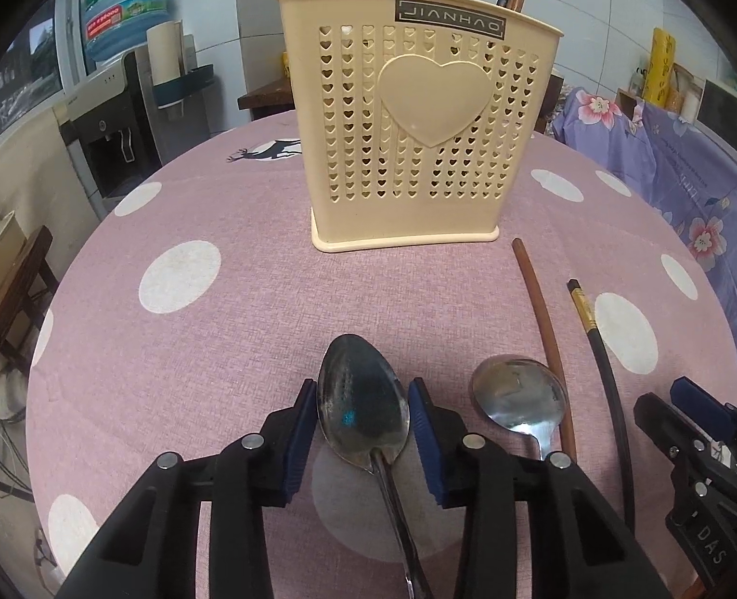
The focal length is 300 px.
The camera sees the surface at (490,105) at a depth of 11.6 cm.
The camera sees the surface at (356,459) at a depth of 10.2 cm.
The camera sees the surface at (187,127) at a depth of 62.2 cm.
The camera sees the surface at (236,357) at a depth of 13.6 cm.
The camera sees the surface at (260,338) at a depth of 14.4 cm.
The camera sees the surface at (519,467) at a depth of 6.8 cm.
